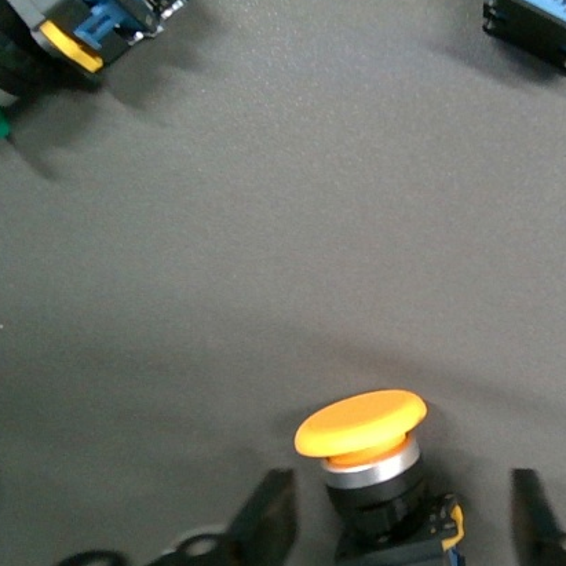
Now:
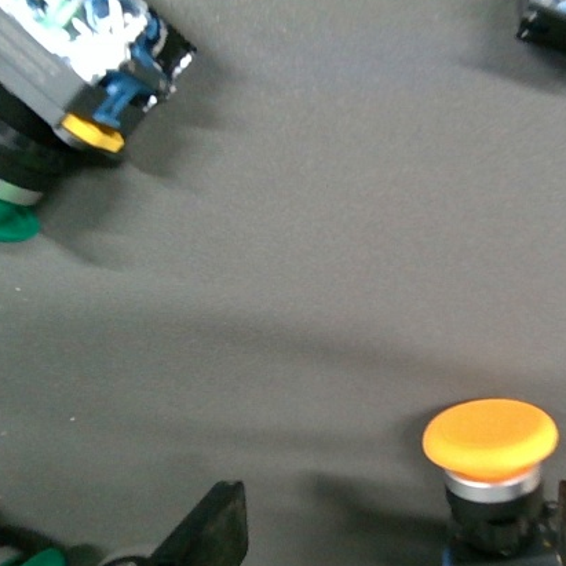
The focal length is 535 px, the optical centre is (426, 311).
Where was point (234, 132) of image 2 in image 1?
[209, 77]
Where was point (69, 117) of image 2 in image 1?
[48, 24]
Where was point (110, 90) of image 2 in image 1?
[95, 10]
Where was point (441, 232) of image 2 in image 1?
[386, 199]
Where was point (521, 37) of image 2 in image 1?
[487, 30]
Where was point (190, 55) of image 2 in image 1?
[182, 1]
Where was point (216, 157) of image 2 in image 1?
[188, 97]
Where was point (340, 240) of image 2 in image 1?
[290, 192]
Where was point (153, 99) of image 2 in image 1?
[139, 34]
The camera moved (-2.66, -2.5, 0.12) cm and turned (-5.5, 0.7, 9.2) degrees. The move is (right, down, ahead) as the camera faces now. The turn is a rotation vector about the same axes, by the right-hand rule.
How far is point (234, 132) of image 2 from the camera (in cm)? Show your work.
In image 1: (209, 77)
Lens distortion: small
Corrected for the turn = (209, 77) rotated by (5.5, -0.7, -9.2) degrees = (151, 53)
Disparity in x = 151 − 234 = -83 px
Pixels from centre = 151 − 426 = -275 px
Depth = (focal length × move right − pixels from centre × move ahead) ÷ disparity = (535 × (-2.66) − (-275) × 0.12) ÷ (-83) = (-1423.1 − (-33)) ÷ (-83) = -1390.1 ÷ (-83) = 16.7 cm
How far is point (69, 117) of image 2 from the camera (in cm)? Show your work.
In image 1: (48, 24)
Lens distortion: small
Corrected for the turn = (48, 24) rotated by (5.5, -0.7, -9.2) degrees = (-31, 22)
Disparity in x = -31 − 69 = -100 px
Pixels from centre = -31 − 426 = -457 px
Depth = (focal length × move right − pixels from centre × move ahead) ÷ disparity = (535 × (-2.66) − (-457) × 0.12) ÷ (-100) = (-1423.1 − (-54.84)) ÷ (-100) = -1368.26 ÷ (-100) = 13.7 cm
